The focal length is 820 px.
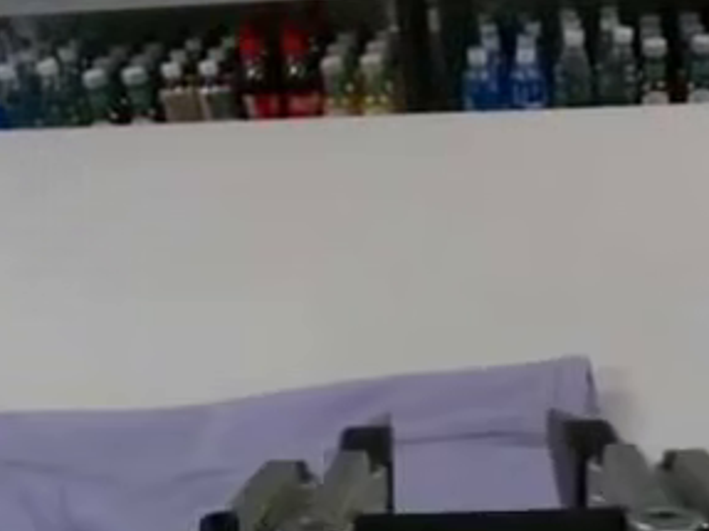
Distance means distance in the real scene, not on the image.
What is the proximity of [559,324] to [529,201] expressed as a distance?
0.124 meters

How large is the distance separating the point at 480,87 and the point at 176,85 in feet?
1.736

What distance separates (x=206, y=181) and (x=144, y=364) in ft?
0.622

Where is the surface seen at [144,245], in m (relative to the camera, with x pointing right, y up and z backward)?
(-0.119, 0.011, -0.501)

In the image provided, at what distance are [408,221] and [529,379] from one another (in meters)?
0.159

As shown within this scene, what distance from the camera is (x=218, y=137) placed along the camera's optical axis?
2.040 ft

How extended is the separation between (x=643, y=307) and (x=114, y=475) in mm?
247

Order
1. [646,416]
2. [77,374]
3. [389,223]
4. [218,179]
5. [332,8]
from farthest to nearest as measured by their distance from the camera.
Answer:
[332,8] > [218,179] > [389,223] > [77,374] > [646,416]

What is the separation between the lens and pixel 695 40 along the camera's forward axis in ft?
4.295

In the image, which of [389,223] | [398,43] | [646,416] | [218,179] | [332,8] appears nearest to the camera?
[646,416]

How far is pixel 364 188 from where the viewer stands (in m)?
0.523

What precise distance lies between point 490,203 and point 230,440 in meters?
0.221

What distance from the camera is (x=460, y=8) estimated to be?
1.414 m

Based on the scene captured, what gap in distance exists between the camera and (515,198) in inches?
19.13

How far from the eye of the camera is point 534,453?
1.037ft

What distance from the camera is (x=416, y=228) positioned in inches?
18.64

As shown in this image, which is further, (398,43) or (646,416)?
(398,43)

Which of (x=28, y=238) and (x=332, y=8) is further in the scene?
(x=332, y=8)

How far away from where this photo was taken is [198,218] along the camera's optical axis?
20.53 inches

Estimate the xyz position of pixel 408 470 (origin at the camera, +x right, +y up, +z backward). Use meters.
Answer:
(0.022, -0.082, -0.321)

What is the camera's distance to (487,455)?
32.0 centimetres

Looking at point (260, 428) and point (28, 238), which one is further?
point (28, 238)

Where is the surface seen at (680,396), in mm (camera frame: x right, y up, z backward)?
(138, -55, -327)
